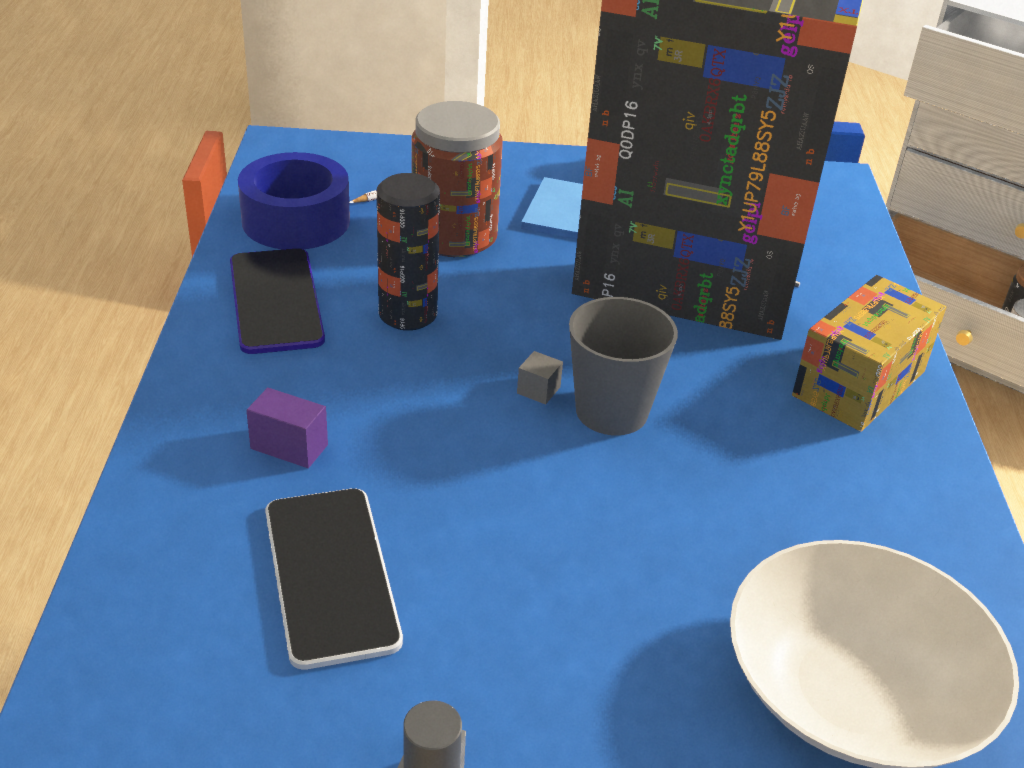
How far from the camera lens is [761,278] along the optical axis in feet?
3.544

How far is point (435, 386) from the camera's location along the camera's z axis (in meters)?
1.034

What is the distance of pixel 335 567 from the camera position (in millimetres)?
860

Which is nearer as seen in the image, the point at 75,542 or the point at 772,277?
the point at 75,542

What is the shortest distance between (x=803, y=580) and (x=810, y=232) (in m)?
0.517

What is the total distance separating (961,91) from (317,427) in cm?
150.7

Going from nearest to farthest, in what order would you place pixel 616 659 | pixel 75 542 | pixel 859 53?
pixel 616 659
pixel 75 542
pixel 859 53

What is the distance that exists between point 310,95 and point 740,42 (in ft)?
7.000

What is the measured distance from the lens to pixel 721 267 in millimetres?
1086

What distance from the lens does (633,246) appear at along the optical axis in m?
1.100

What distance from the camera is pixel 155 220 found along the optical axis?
8.793 feet

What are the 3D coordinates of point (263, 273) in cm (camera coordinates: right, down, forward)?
(-23.1, -10.2, 113.6)

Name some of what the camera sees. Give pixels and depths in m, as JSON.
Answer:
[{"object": "jar", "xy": [461, 172], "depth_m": 1.125}]

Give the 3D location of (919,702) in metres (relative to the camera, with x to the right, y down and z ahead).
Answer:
(0.267, 0.208, 0.801)

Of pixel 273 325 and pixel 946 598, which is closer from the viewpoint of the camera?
pixel 946 598

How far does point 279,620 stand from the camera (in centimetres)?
83.1

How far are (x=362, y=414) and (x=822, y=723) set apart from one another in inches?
17.03

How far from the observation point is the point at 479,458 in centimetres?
96.8
